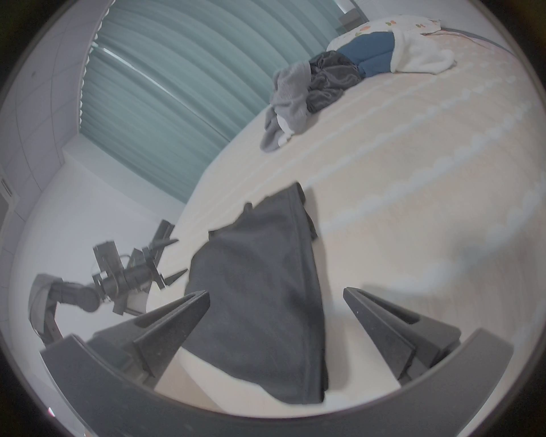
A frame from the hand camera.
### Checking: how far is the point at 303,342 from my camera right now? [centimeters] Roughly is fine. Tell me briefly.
Seen from the camera, the point at 303,342 lies at a depth of 9 cm.

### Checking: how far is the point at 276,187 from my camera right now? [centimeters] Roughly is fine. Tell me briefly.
Seen from the camera, the point at 276,187 lies at a depth of 25 cm.

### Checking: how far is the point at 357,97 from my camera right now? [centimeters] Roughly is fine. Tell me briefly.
Seen from the camera, the point at 357,97 lies at a depth of 21 cm.

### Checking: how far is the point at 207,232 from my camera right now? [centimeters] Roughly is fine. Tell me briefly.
Seen from the camera, the point at 207,232 lies at a depth of 41 cm.

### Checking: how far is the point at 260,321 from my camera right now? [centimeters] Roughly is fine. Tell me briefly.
Seen from the camera, the point at 260,321 lies at a depth of 13 cm.

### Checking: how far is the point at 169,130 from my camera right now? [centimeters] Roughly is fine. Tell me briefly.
Seen from the camera, the point at 169,130 lies at a depth of 139 cm.

